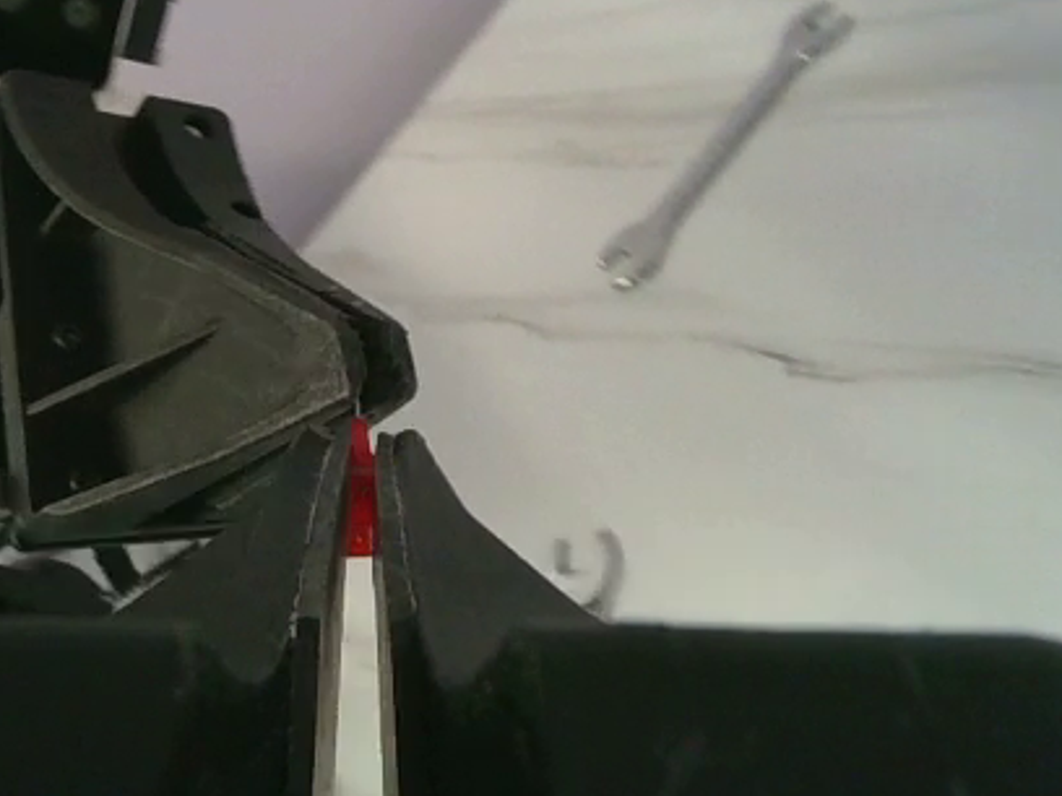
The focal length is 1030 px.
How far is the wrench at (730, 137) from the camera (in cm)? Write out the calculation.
Real size ≈ 15.6 cm
Opposite edges: (612, 282), (837, 8)
Size in pixels = √((837 - 612)² + (282 - 8)²) = 355 px
Distance from the camera = focal length · real size / size in pixels = 1030 · 15.6 / 355 = 45.3 cm
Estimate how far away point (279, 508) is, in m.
0.11
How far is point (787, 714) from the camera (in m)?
0.03
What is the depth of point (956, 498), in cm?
31.7
